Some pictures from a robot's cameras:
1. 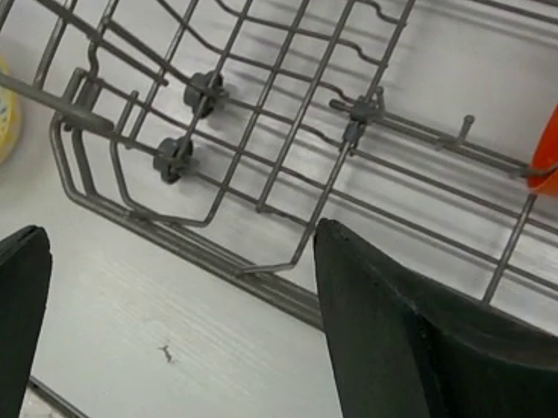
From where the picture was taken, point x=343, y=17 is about 39 centimetres away.
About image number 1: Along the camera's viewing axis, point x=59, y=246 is 46 centimetres out.
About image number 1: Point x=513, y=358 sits 7 centimetres from the camera.
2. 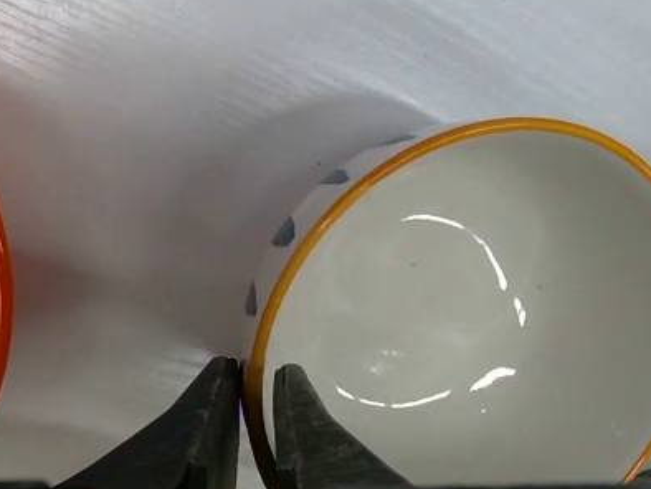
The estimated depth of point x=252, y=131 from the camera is 16 centimetres.
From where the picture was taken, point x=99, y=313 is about 16 centimetres away.
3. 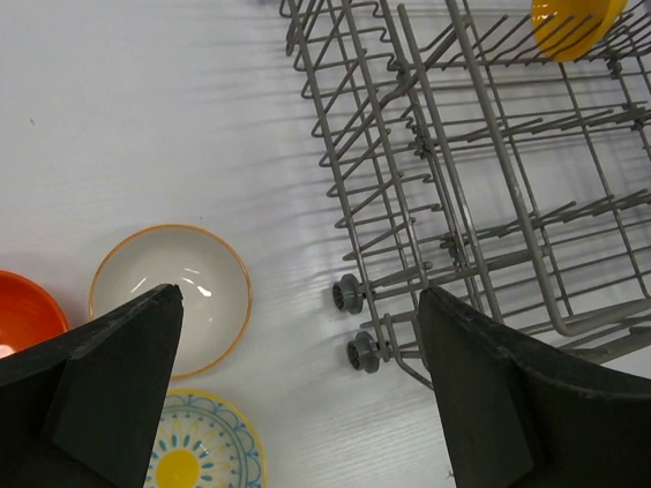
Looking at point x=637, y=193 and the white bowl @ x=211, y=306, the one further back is point x=637, y=193.
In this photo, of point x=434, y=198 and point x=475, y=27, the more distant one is point x=475, y=27.
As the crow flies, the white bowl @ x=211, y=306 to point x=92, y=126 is 19 centimetres.
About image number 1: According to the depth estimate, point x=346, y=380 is 13 centimetres from the camera.
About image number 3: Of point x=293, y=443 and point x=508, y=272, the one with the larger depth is point x=508, y=272.
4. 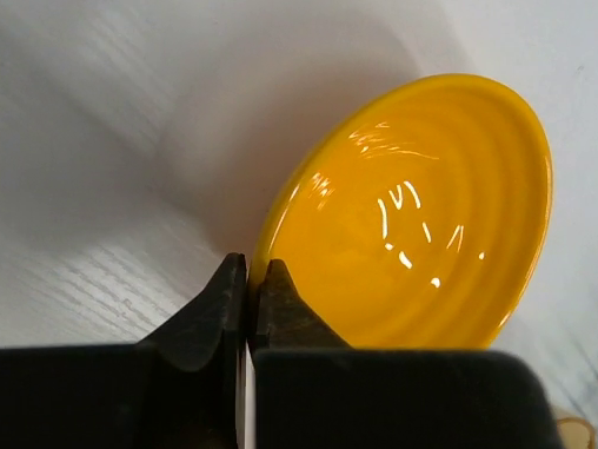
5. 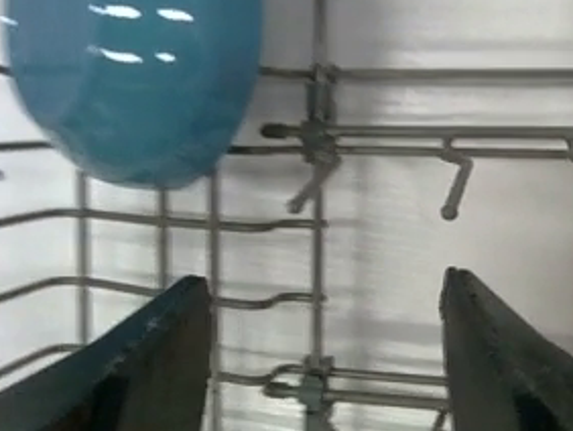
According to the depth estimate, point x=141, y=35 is 23 centimetres from the camera.
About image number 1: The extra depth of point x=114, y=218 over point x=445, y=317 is 20 centimetres.
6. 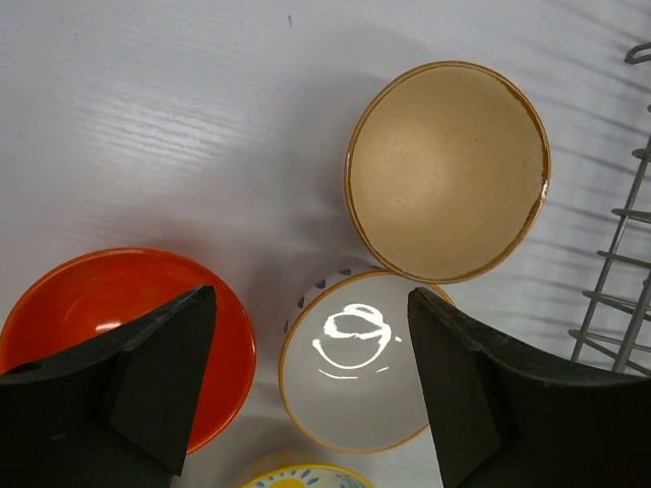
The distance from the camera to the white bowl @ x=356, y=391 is 28 centimetres.
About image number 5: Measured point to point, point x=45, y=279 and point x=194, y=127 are 16 centimetres apart.
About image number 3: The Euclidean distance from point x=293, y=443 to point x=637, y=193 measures 46 centimetres.
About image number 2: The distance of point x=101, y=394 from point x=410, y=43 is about 12 centimetres.
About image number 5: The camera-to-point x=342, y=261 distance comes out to 34 centimetres.
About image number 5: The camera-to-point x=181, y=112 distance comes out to 24 centimetres.
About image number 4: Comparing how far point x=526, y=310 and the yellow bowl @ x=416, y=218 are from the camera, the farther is point x=526, y=310.
